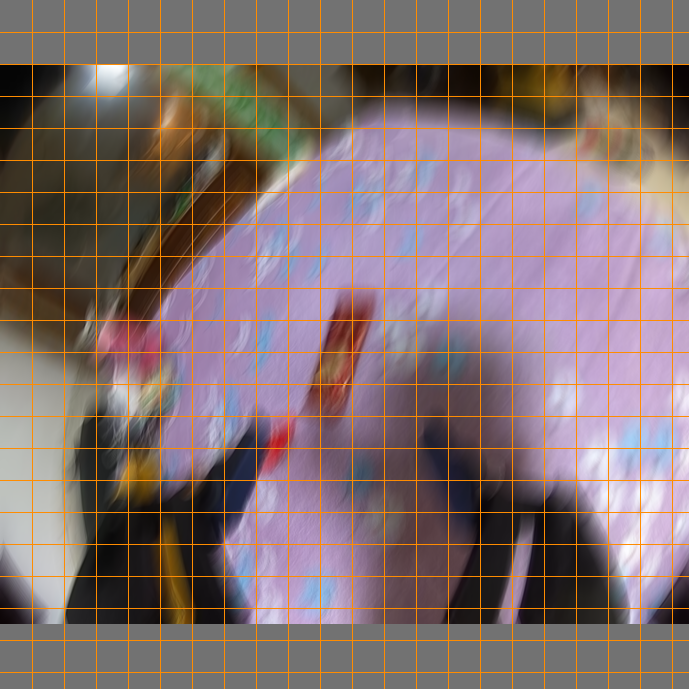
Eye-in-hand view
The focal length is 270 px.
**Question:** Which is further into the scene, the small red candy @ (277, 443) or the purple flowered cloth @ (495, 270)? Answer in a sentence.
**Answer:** The farther one is the small red candy.

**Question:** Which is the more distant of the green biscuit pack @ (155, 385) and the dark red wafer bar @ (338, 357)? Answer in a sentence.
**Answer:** The green biscuit pack is the more distant one.

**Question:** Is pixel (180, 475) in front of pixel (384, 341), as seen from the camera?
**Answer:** no

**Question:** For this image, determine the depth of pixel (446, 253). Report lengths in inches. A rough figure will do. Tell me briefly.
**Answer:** Somewhere near 7 inches.

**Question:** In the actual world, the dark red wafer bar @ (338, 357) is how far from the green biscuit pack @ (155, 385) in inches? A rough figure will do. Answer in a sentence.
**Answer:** The distance is about 14 inches.

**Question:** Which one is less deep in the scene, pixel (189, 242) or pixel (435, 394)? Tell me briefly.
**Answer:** Pixel (435, 394), by the look of it.

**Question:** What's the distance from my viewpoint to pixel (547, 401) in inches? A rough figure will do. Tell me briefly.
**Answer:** About 4 inches.

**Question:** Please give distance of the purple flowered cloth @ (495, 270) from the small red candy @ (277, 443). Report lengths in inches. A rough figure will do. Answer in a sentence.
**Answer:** The distance is about 8 inches.

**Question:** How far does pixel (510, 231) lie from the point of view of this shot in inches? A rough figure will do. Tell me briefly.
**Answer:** 6 inches.

